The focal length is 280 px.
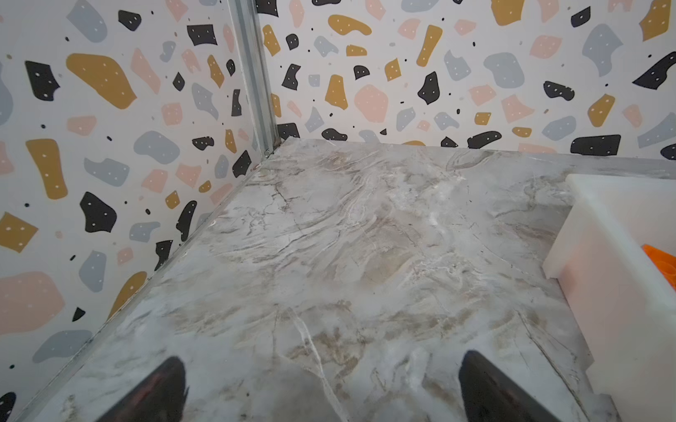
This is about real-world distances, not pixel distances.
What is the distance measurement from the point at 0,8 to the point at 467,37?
483 mm

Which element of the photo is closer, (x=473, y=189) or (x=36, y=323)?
(x=36, y=323)

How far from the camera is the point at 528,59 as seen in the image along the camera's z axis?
0.400 metres

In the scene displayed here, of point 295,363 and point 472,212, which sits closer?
point 295,363

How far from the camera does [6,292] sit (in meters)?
0.211

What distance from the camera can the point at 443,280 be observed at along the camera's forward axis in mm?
259

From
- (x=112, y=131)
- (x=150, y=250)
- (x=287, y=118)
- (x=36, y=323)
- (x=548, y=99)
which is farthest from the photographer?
(x=287, y=118)

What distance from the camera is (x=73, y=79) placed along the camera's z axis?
243 millimetres

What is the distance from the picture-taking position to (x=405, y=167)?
0.422m

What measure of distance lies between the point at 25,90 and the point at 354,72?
15.38 inches

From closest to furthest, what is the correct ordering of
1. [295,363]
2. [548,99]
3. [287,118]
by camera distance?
[295,363]
[548,99]
[287,118]

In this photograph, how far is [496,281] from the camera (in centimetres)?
25.5

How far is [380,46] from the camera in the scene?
43.0 cm

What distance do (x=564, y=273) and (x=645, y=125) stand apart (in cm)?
33.2

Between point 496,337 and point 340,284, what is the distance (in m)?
0.127

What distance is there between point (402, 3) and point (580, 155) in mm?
323

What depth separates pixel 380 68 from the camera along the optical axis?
1.465ft

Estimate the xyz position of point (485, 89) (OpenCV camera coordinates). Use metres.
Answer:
(0.216, -0.168, 0.431)

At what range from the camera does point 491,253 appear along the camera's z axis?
281 millimetres

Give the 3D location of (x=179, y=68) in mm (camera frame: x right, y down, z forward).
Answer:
(-207, -171, 351)

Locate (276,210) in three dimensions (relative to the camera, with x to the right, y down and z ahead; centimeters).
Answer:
(-8.1, 0.0, 35.3)

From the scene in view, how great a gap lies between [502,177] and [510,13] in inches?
7.73

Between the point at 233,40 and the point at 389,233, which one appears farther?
the point at 233,40
